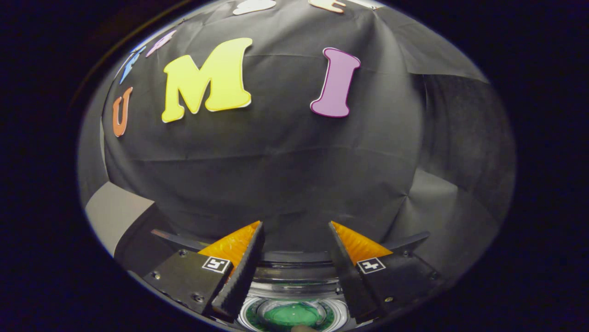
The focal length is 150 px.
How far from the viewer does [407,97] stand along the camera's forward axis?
36.2 cm

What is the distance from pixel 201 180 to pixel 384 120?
750 millimetres

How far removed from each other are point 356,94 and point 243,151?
0.465m

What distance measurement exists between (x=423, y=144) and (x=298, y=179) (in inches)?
20.44

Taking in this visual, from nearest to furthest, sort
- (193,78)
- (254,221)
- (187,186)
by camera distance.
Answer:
(193,78) → (187,186) → (254,221)

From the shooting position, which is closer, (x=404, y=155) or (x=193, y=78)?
(x=193, y=78)

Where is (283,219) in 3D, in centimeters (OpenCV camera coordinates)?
(-7.3, 27.0, 71.5)

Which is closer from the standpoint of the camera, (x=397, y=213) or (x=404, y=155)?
(x=404, y=155)

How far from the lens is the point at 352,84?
0.420 meters

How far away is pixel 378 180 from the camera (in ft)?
1.794

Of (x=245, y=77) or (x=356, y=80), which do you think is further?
(x=356, y=80)

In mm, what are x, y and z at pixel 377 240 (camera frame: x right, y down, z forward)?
(400, 395, 614)

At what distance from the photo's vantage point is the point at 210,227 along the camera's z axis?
68.0cm

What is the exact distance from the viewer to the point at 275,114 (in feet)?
1.430

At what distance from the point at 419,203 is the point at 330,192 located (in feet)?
1.309

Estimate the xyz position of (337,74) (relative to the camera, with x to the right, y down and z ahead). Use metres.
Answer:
(0.130, -0.363, 0.379)

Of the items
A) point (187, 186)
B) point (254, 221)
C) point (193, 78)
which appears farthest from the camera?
point (254, 221)

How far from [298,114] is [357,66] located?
0.306 metres

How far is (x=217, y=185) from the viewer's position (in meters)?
0.546

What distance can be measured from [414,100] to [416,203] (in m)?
0.444

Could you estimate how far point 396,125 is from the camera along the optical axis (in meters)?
0.432

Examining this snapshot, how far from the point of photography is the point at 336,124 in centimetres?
50.4

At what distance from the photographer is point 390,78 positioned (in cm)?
36.4
